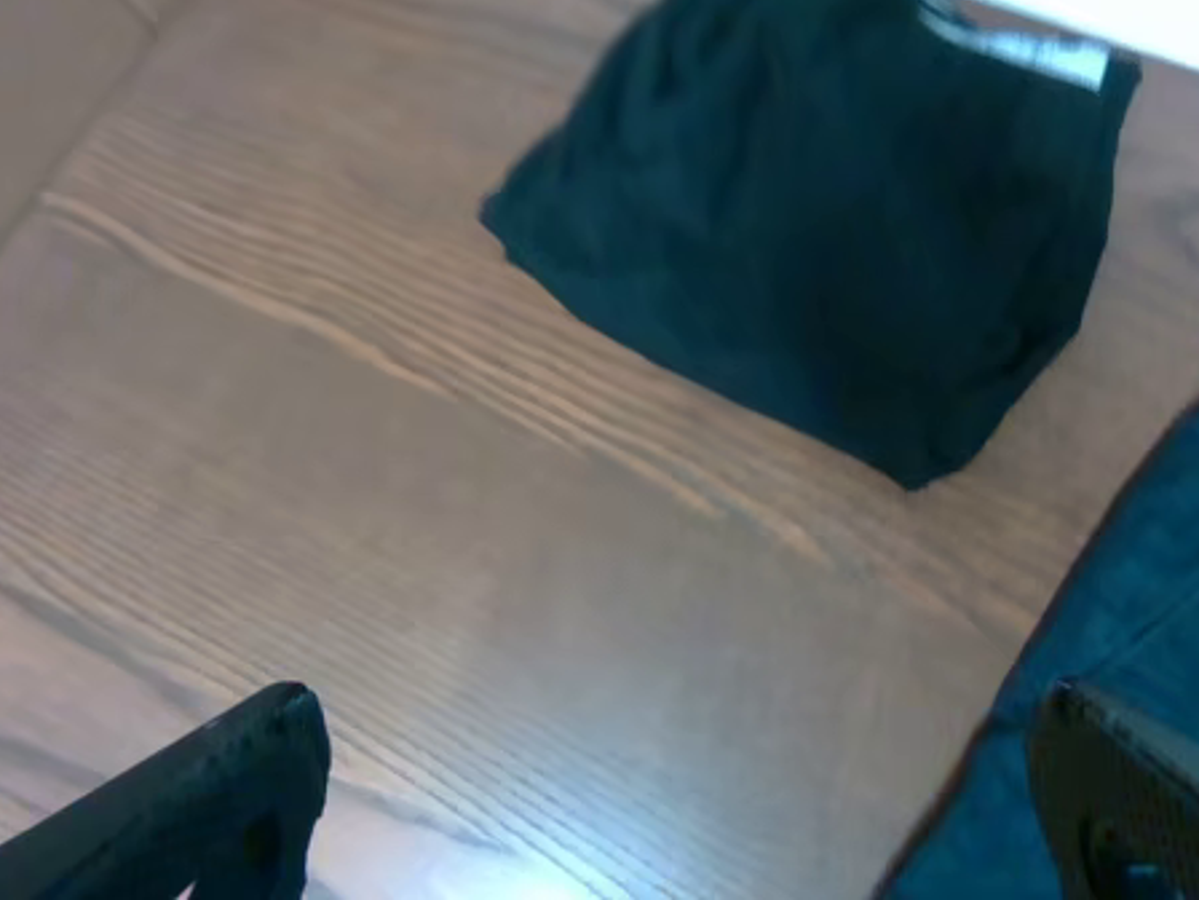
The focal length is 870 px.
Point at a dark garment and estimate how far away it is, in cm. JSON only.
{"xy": [806, 204], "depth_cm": 45.1}
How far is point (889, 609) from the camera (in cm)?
41.9
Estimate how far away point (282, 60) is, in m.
0.538
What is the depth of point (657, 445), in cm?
45.0
